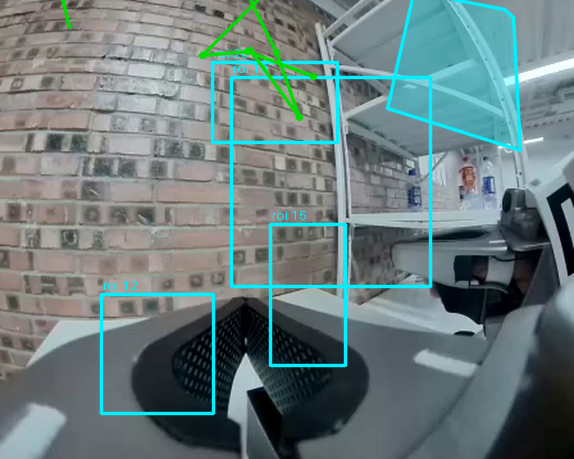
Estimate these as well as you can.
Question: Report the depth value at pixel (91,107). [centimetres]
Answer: 27.5 centimeters

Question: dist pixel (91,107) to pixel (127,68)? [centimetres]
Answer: 15.9 centimeters

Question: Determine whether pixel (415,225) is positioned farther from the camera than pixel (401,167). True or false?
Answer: false

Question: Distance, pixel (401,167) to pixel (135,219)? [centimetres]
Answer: 165.1 centimeters

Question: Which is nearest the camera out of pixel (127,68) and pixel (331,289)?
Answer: pixel (127,68)

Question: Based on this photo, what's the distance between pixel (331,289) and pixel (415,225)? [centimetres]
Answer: 43.5 centimeters

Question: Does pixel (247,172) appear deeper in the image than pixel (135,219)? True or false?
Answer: true

